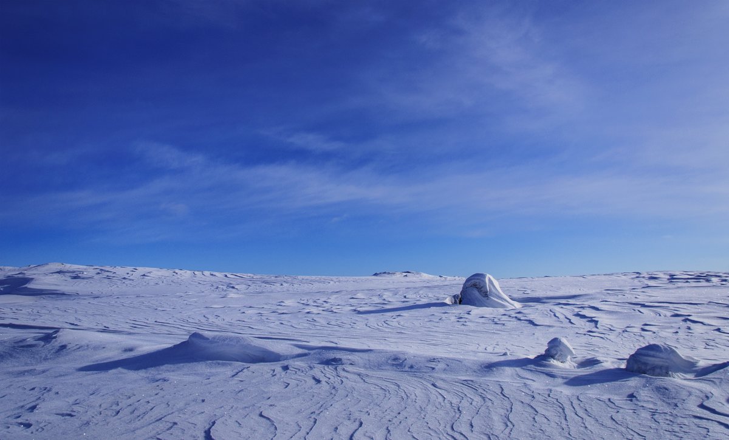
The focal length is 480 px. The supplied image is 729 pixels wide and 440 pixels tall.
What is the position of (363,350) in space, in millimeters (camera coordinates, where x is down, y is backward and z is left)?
(1278, -4664, 9)

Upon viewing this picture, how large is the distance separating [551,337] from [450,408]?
12.3 feet

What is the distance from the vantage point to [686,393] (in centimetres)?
297

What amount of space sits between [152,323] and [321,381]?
6110 mm

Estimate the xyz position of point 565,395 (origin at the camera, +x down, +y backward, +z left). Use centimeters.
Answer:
(115, -311, -132)

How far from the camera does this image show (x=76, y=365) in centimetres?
448

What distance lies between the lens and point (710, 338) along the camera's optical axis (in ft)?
19.6

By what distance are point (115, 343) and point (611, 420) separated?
198 inches

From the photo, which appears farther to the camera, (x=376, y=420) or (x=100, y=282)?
(x=100, y=282)

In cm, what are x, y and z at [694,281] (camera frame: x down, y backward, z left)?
(173, -1331, -925)

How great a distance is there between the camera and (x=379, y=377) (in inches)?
146

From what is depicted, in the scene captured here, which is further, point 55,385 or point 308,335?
point 308,335

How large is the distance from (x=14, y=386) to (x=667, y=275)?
57.9 feet

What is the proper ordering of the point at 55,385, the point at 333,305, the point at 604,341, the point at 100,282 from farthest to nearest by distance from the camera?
the point at 100,282 → the point at 333,305 → the point at 604,341 → the point at 55,385

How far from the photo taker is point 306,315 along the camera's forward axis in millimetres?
9055

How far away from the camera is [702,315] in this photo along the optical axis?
7711 millimetres

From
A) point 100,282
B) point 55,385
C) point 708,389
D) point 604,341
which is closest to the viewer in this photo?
point 708,389

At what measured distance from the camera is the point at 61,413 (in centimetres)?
306

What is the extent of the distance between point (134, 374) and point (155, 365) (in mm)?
285

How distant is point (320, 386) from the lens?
3.47 metres

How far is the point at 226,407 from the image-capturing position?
120 inches

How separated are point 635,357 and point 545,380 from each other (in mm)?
707

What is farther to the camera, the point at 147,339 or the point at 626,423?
the point at 147,339
